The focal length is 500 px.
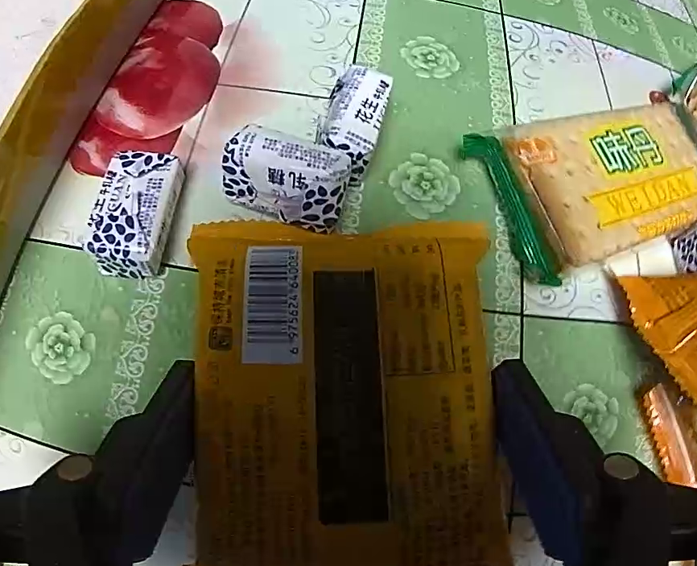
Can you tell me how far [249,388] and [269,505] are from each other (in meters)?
0.027

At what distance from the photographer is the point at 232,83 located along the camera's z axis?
0.160 meters

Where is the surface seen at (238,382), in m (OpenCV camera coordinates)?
(-0.025, 0.023, 0.111)

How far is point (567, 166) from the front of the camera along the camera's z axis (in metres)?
0.137

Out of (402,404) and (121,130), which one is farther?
(121,130)

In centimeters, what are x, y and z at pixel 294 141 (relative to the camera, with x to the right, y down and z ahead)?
(-1.5, -3.9, 13.2)

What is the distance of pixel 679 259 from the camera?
0.151m

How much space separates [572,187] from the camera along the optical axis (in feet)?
0.440

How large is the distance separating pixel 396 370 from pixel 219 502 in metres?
0.050

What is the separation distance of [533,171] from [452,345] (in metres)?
0.058

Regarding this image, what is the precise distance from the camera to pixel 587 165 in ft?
0.452

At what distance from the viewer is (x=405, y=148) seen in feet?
0.515

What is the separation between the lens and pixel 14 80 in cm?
14.9

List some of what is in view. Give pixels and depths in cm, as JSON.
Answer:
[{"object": "yellow snack packet", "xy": [344, 402], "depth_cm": 10.9}]

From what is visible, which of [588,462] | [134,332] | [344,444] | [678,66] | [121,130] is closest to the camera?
[588,462]

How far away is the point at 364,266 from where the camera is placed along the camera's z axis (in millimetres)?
121

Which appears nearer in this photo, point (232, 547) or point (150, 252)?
point (232, 547)

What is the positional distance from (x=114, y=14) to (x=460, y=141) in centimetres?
12.7
